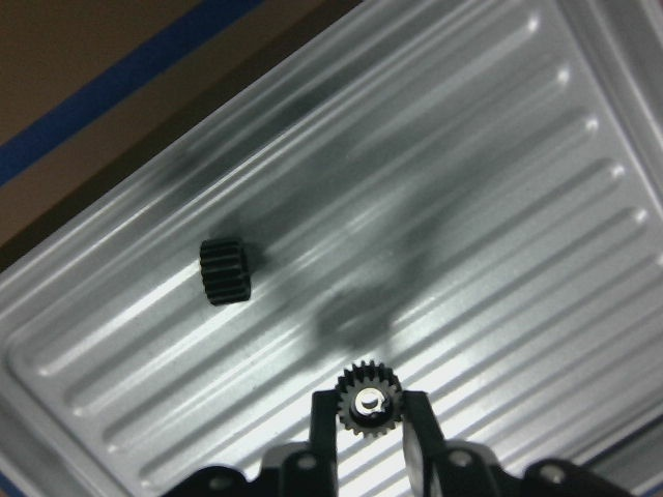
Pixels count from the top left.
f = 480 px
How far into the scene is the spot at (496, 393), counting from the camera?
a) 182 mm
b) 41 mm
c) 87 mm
a
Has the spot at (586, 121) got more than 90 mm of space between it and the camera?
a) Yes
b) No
a
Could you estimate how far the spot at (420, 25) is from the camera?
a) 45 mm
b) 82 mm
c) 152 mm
c
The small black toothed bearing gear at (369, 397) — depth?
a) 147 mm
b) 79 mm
a
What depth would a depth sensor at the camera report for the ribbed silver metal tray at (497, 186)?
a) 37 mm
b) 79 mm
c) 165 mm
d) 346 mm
c
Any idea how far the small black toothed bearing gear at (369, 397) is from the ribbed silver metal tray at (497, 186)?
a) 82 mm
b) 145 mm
a
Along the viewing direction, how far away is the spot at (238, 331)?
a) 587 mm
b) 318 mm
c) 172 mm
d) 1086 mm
c
